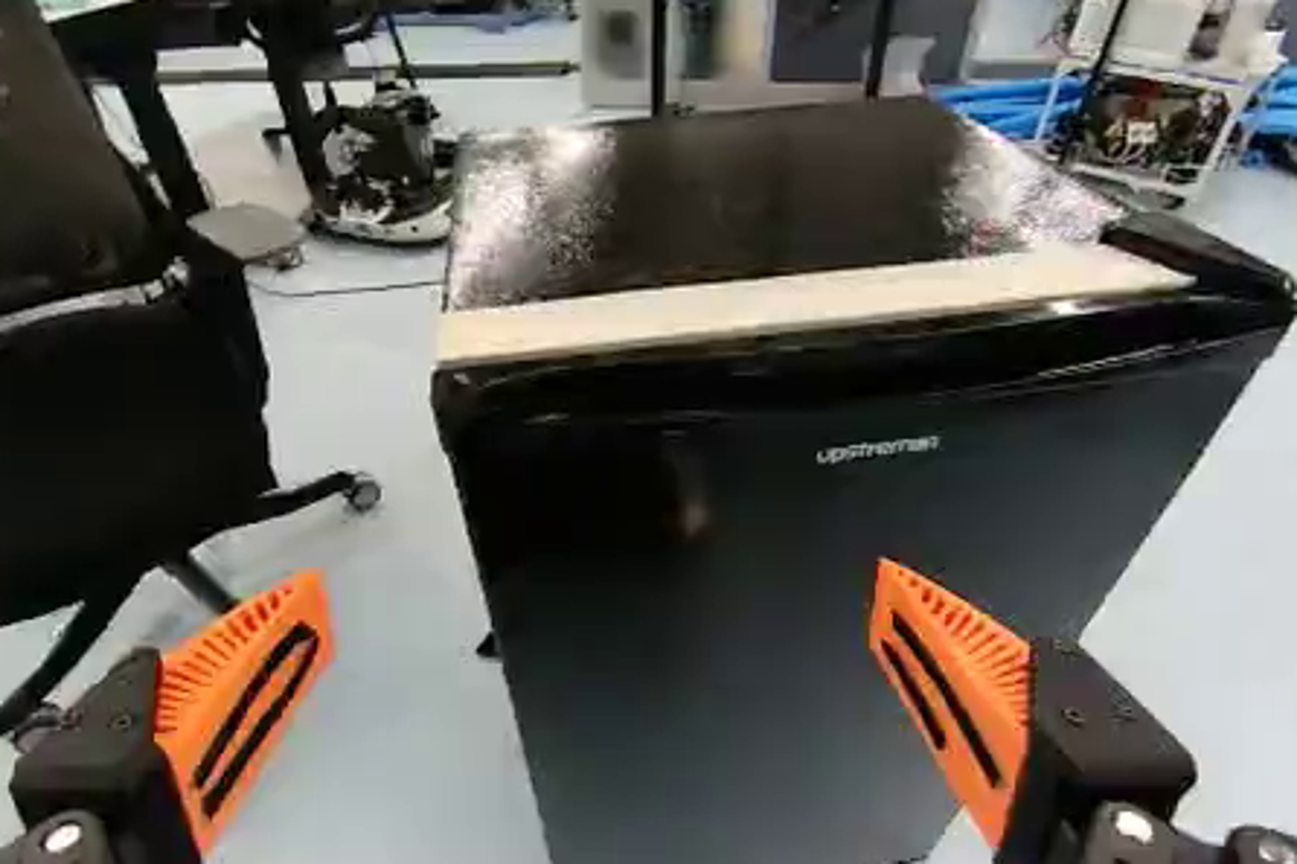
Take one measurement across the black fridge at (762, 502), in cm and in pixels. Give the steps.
Real span ≈ 45.0 cm
Edge pixels: (469, 531), (1196, 461)
Span in the image = sqrt((1196 - 469)^2 + (531 - 461)^2) = 730 px
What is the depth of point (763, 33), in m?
3.031
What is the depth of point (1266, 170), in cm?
255.4
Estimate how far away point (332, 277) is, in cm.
222.9
